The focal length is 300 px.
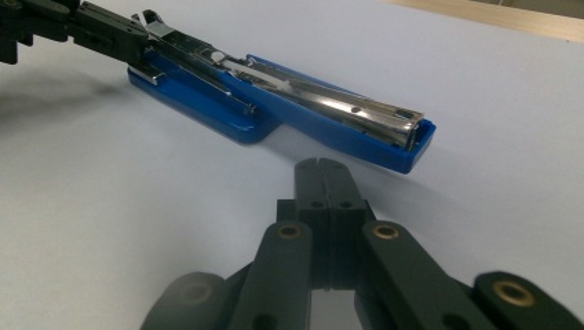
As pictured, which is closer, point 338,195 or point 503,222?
point 338,195

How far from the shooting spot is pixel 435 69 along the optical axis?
21.0 cm

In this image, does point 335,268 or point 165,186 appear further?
point 165,186

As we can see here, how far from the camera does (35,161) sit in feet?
0.578

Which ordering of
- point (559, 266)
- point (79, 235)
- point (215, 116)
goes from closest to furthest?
1. point (559, 266)
2. point (79, 235)
3. point (215, 116)

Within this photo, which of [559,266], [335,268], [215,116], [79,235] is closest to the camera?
[335,268]

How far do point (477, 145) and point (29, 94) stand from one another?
0.308 m

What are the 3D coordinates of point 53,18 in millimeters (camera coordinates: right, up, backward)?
(-140, 86, -174)

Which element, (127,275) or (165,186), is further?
(165,186)

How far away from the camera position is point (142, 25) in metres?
0.206

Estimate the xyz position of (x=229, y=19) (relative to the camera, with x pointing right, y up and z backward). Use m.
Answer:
(-0.059, 0.139, -0.285)

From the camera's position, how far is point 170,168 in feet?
0.543

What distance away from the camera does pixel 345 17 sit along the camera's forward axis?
0.273m

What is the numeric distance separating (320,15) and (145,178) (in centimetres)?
21.4

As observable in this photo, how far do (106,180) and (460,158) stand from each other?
7.48 inches

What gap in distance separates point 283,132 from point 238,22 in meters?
0.161

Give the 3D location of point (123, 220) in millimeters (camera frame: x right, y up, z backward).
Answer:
(-82, -27, -145)

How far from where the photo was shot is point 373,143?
123 millimetres

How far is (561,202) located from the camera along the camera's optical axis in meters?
0.135

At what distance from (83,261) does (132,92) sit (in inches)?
5.06

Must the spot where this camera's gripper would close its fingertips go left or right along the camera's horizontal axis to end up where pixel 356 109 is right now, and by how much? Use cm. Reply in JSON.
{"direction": "right", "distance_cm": 1.9}

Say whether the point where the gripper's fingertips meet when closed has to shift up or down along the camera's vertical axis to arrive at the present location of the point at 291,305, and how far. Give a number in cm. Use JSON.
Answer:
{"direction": "down", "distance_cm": 1.6}

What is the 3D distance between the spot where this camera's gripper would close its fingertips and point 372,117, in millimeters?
38

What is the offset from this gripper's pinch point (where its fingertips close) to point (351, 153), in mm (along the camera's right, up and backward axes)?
(19, 12, -24)

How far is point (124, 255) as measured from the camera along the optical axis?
5.25 inches

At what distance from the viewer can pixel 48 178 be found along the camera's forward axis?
167mm

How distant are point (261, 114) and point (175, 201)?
0.216ft
